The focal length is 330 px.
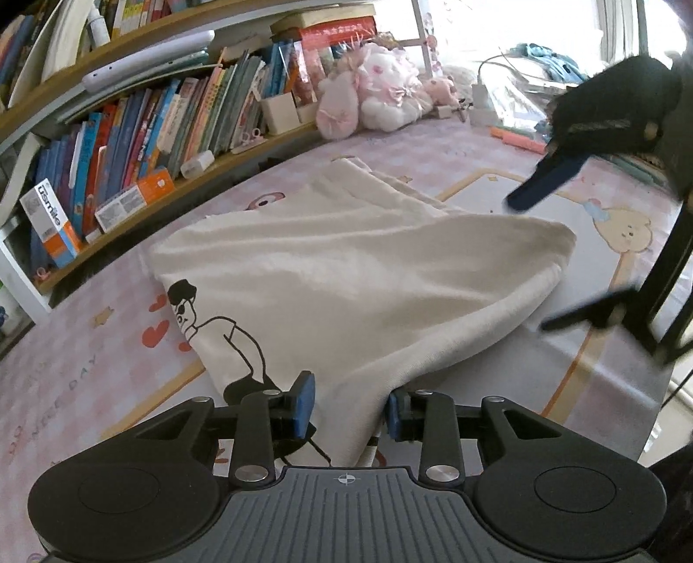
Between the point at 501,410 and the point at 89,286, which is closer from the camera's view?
the point at 501,410

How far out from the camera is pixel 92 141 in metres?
0.387

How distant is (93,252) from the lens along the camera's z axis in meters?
0.416

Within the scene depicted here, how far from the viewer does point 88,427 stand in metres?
0.192

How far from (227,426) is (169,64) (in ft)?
1.774

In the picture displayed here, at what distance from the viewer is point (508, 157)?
39.0 cm

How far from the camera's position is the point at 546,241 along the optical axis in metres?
0.190

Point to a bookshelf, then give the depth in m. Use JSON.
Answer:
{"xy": [142, 129], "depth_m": 0.433}

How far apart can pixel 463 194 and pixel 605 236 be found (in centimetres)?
16.0

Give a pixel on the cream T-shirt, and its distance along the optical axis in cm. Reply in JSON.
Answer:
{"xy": [360, 278], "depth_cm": 22.1}

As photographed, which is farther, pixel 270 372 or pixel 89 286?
pixel 89 286

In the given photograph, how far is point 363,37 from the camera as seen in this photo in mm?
579

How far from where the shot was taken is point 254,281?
0.238m

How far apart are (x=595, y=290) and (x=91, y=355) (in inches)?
18.67

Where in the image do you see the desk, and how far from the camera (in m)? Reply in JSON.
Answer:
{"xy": [85, 391], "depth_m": 0.225}

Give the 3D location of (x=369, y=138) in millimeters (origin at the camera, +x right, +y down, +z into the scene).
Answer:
(41, -255, 543)

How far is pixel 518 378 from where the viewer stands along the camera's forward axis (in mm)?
159

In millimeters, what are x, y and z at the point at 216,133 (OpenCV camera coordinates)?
(-238, -275, 525)

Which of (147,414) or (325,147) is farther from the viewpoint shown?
(325,147)

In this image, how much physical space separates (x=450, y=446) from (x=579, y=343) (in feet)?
0.527
